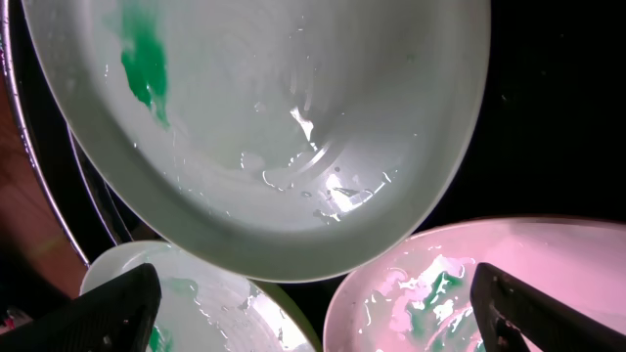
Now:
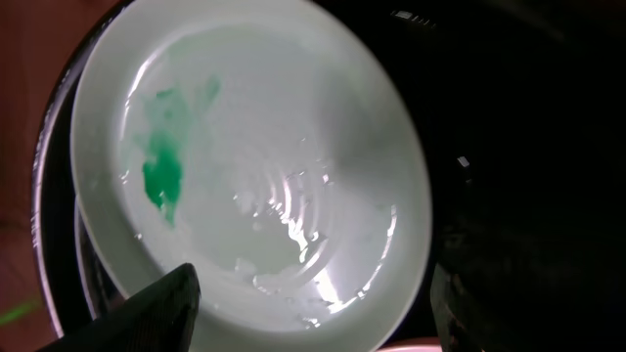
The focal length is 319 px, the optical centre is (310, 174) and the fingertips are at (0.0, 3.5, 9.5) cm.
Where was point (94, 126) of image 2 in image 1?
[53, 8]
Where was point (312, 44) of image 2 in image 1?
out of view
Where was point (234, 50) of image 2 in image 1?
out of view
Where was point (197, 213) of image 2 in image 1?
[190, 106]
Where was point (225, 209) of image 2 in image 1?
[220, 97]
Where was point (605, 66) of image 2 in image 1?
out of view
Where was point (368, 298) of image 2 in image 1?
[397, 182]
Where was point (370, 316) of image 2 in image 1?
[400, 202]
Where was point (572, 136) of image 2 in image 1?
out of view
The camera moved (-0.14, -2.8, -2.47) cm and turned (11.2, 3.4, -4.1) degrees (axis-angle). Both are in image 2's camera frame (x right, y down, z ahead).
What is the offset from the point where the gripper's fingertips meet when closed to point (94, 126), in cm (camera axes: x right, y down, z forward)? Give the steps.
In image 1: (53, 8)
Lens distortion: small
Corrected for the turn = (53, 8) rotated by (-11.2, -3.4, 4.1) degrees = (54, 58)
Disparity in y = 58 - 126 = -68 px
Pixels from centre = 58 - 174 = -116 px
Depth = (focal length * move down - pixels from centre * move ahead) / disparity = (319 * (-2.8) - (-116) * (-2.47)) / (-68) = (-893.2 - 286.52) / (-68) = -1179.72 / (-68) = 17.3 cm
Right of the camera = (x - centre x) * depth / focal length = (94 - 310) * 17.3 / 319 = -11.7 cm
Down from the camera = (y - centre y) * depth / focal length = (126 - 174) * 17.3 / 319 = -2.6 cm
From the fingertips = (right, down, depth) - fingertips = (-11.7, -2.6, 17.3) - (0.0, 3.5, 9.5) = (-11.7, -6.1, 7.8) cm
Between the fingers? no
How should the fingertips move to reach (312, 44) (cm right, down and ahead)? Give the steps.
In image 1: out of view, so can't triangulate
Depth by eye: about 12.1 cm
Right of the camera = (x - centre x) * depth / focal length = (312 - 310) * 12.1 / 319 = 0.1 cm
Down from the camera = (y - centre y) * depth / focal length = (44 - 174) * 12.1 / 319 = -4.9 cm
From the fingertips = (right, down, depth) - fingertips = (0.1, -4.9, 12.1) - (0.0, 3.5, 9.5) = (0.1, -8.4, 2.6) cm
Between the fingers? no
